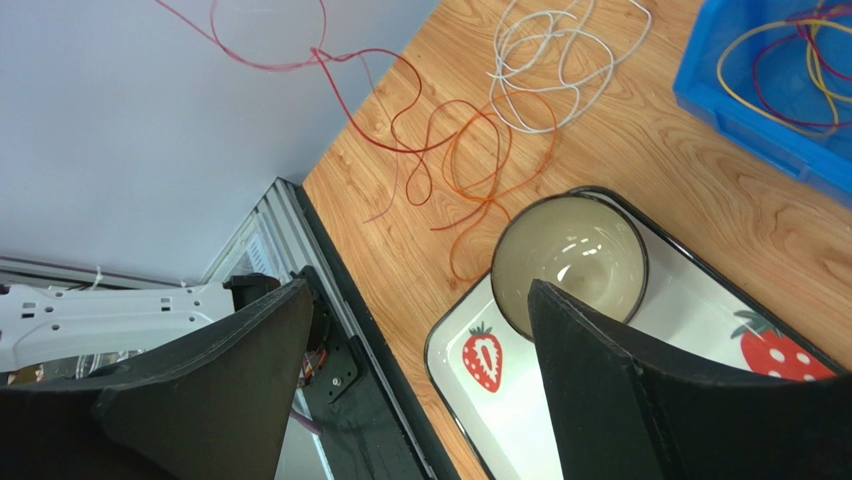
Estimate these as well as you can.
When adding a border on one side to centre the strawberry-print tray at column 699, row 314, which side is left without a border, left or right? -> left
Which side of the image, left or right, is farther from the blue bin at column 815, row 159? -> left
